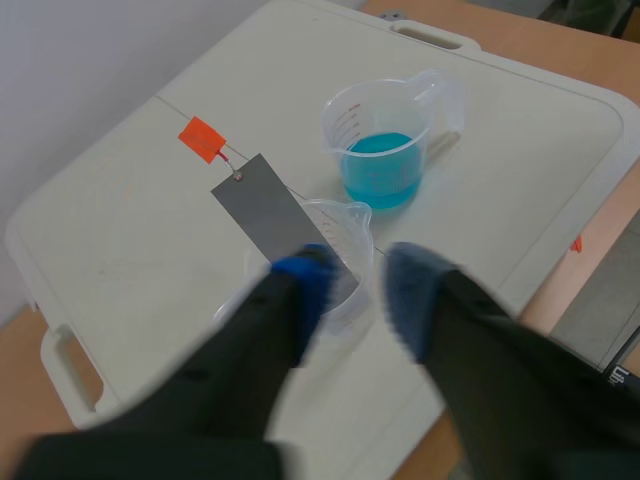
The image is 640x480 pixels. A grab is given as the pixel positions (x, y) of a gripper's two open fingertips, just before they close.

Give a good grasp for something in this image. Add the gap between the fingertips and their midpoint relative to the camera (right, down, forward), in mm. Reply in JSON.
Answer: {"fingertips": [[196, 181], [239, 144]], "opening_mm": 42, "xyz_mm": [-77, -63, 290]}

